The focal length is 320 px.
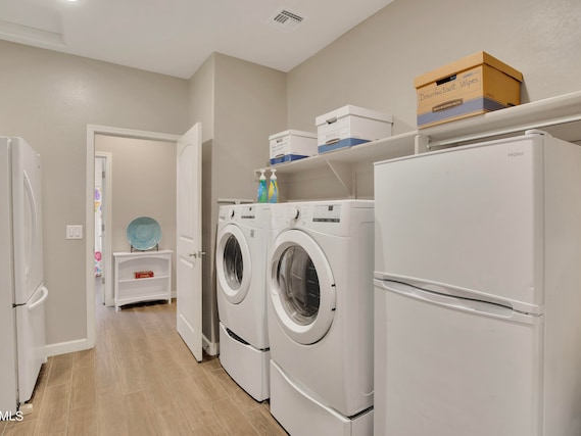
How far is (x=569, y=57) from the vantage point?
4.66 feet

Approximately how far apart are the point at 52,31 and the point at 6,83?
0.56 m

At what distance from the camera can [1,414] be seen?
5.96ft

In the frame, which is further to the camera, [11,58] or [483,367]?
[11,58]

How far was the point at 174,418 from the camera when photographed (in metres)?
1.93

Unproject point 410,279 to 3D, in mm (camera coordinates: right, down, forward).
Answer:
(468, 239, 1274)

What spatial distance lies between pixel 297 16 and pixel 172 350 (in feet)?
9.50

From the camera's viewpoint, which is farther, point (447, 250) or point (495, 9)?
point (495, 9)

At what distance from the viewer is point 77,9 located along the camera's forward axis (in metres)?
2.14

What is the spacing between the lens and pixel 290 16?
7.40 ft

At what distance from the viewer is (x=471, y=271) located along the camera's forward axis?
108cm

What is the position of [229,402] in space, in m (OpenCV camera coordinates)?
(-0.41, 1.22, 2.10)

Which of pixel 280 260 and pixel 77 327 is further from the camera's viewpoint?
pixel 77 327

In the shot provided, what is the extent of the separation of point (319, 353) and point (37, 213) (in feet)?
7.05

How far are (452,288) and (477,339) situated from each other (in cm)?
17

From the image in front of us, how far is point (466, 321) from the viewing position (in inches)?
42.8

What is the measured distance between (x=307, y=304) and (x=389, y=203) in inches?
29.6

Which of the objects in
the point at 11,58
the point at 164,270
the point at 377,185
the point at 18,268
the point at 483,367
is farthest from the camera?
the point at 164,270

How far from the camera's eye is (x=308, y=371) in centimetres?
163

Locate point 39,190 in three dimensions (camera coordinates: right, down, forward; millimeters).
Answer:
(-1967, -216, 2427)

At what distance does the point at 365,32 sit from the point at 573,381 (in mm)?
2259

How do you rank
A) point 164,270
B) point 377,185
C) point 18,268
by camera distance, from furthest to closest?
point 164,270
point 18,268
point 377,185

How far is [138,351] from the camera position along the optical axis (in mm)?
2816
